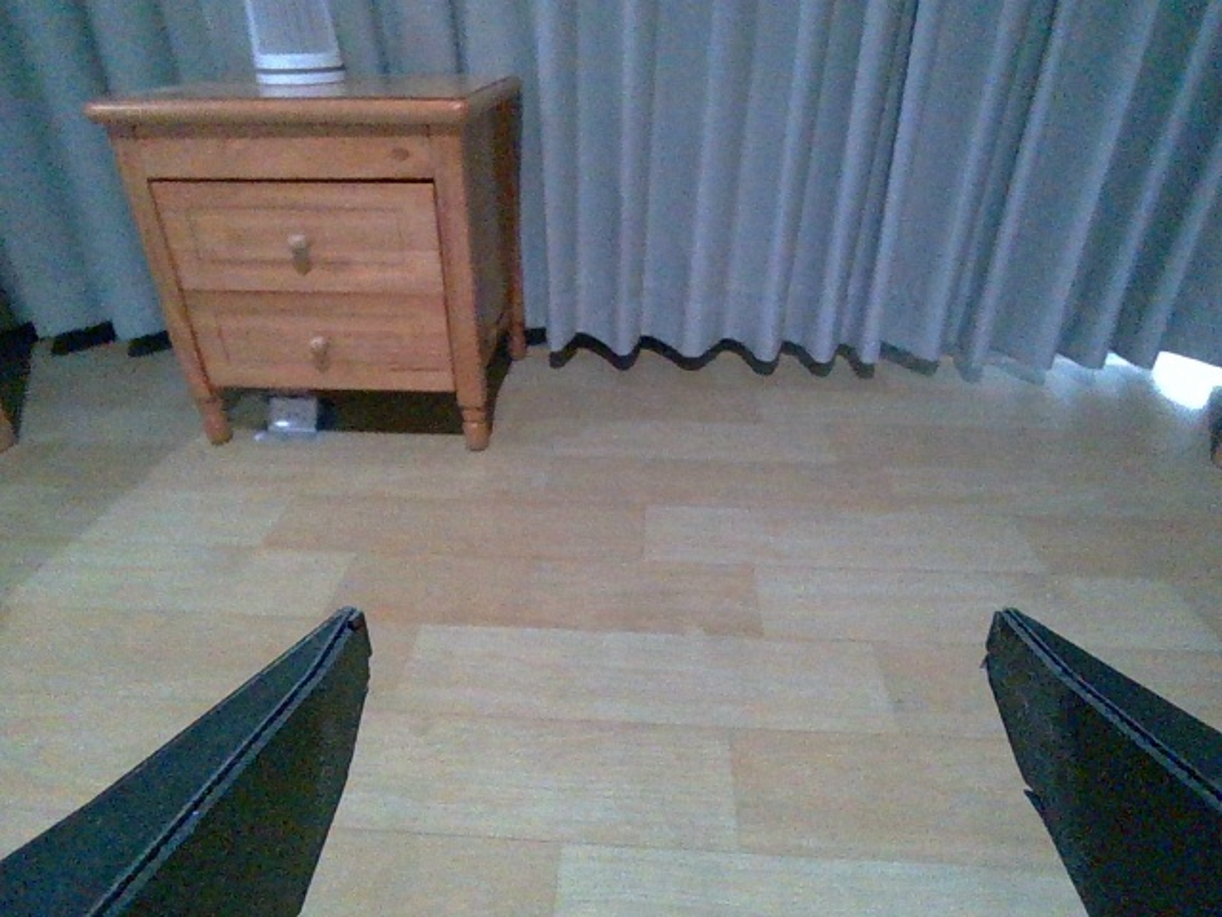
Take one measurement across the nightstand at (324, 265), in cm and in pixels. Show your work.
Actual size ≈ 54.4 cm
Edges: (151, 270), (518, 261)
Size in pixels = √((518 − 151)² + (270 − 261)²) = 367 px
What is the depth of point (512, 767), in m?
0.709
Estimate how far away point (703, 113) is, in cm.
114.6
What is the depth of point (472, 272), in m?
0.991
